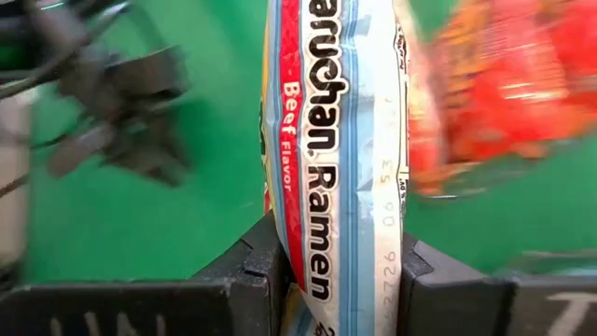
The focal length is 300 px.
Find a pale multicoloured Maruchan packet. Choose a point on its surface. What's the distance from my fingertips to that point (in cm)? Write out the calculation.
Where the fingertips would meet: at (325, 219), depth ≈ 10.9 cm
Pale multicoloured Maruchan packet: at (337, 56), depth ≈ 6.3 cm
Ahead = object depth - fingertip depth = 6.3 - 10.9 = -4.6 cm
Right of the fingertips ≈ -0.2 cm
Down from the fingertips ≈ -4.2 cm
Straight-line distance = √(ahead² + right² + down²) = √((-4.6)² + (-0.2)² + (-4.2)²) = 6.2 cm
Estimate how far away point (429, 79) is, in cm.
24.3
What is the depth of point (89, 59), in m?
0.27
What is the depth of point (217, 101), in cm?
39.0
